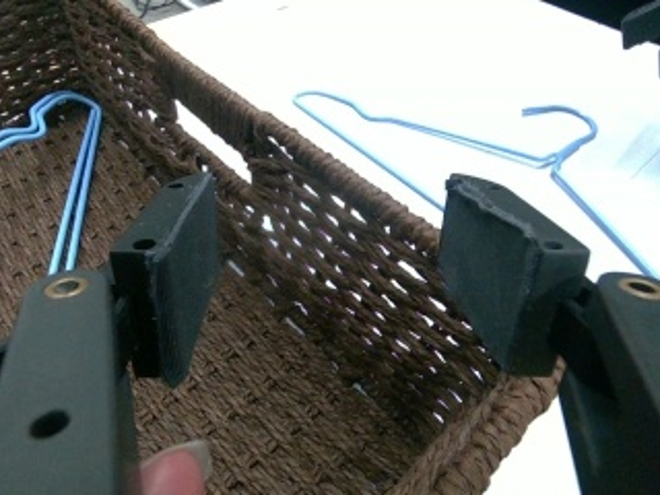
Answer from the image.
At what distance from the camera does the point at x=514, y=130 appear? 0.399m
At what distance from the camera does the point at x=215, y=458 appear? 0.204m
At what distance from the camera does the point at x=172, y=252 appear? 0.078m
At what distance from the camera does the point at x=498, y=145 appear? 0.383m
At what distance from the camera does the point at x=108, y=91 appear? 0.310m
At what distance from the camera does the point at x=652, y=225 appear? 0.340m
